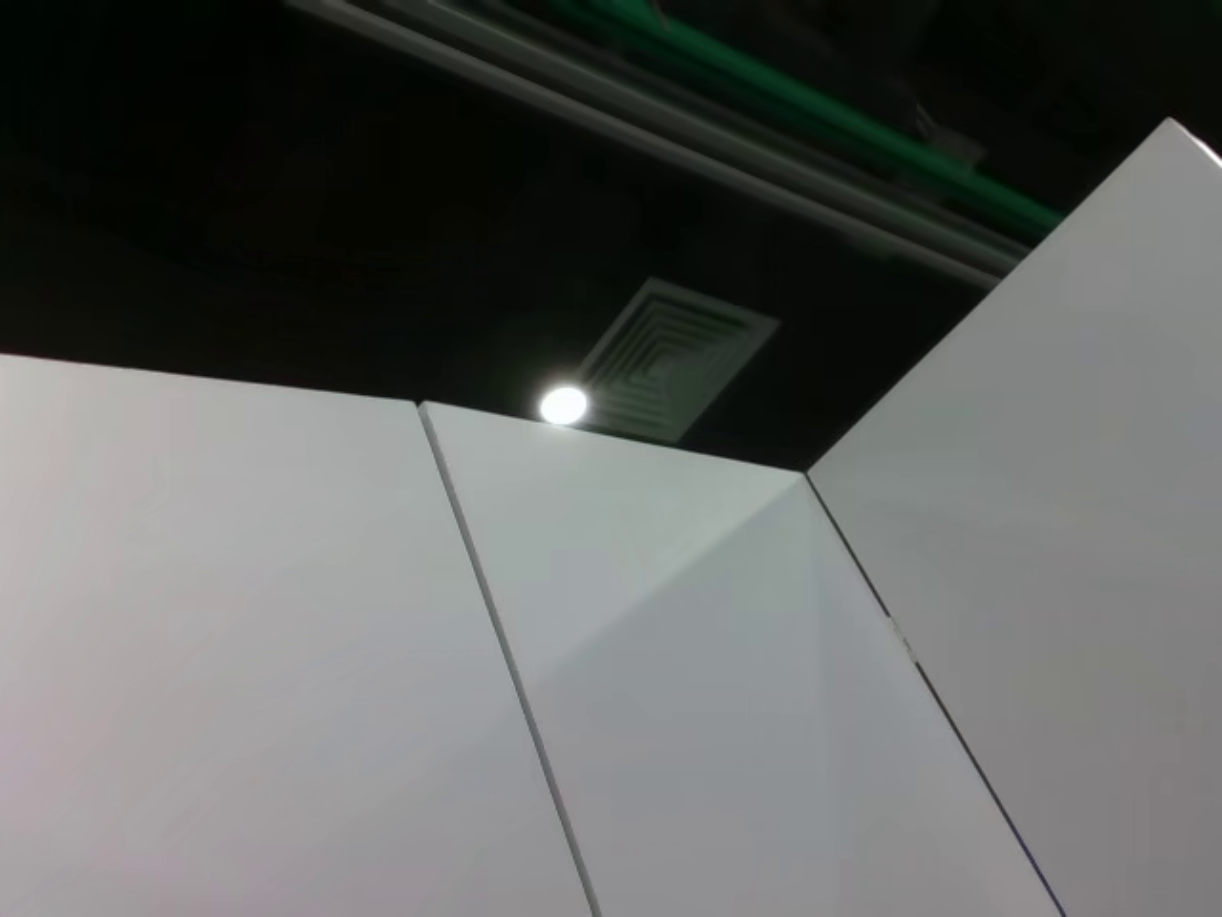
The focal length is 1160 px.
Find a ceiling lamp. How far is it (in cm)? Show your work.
Pixel: (564, 402)
Edges: (539, 405), (587, 405)
Size in the image = 587 - 539 = 48 px
Physical size ≈ 11.6 cm
Distance = focal length * physical size / size in the image = 1160 * 11.6 / 48 = 280.3 cm
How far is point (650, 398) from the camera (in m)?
2.81
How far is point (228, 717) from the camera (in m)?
0.54
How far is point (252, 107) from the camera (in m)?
1.88
